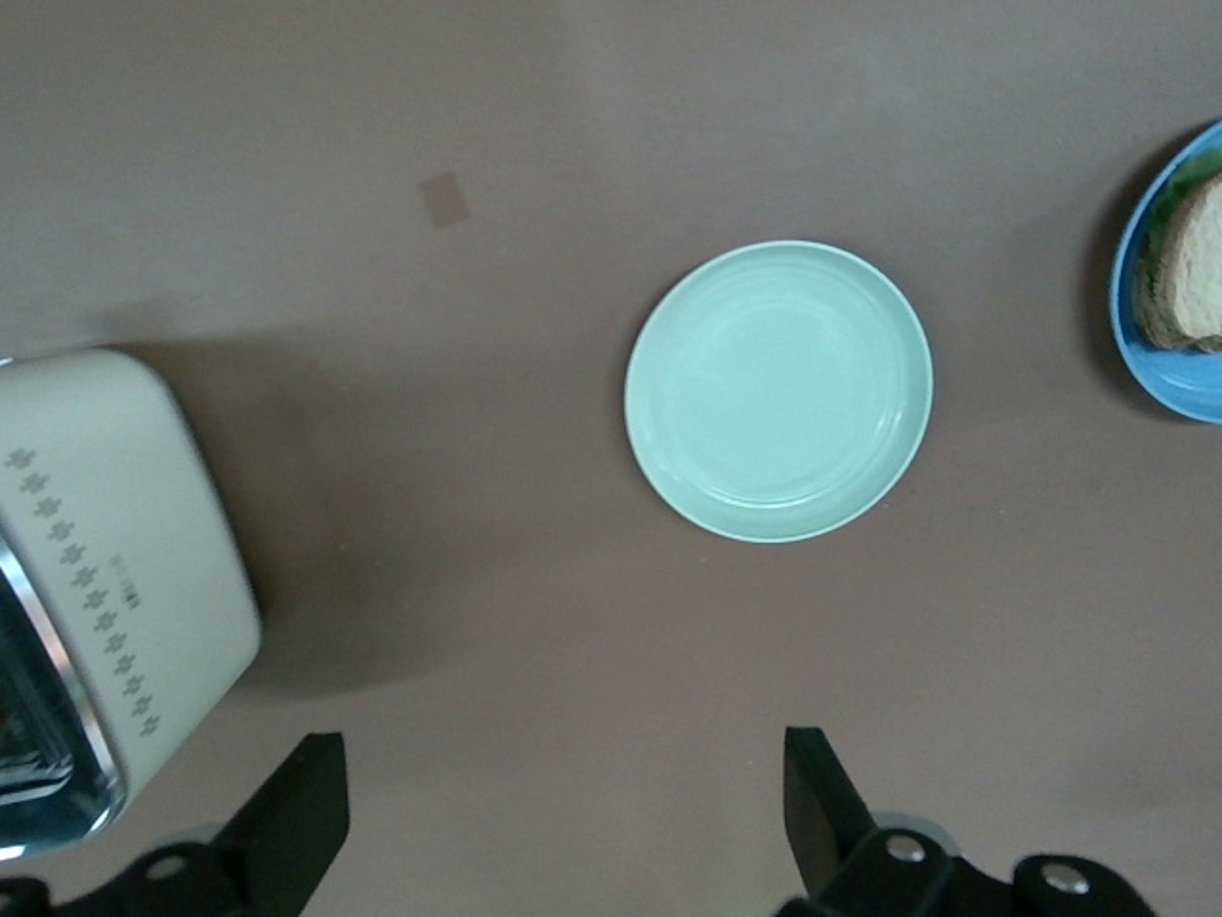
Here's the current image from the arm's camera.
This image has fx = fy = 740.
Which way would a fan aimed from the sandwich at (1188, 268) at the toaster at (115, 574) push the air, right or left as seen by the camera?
left

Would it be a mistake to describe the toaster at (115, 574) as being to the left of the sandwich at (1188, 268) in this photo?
no

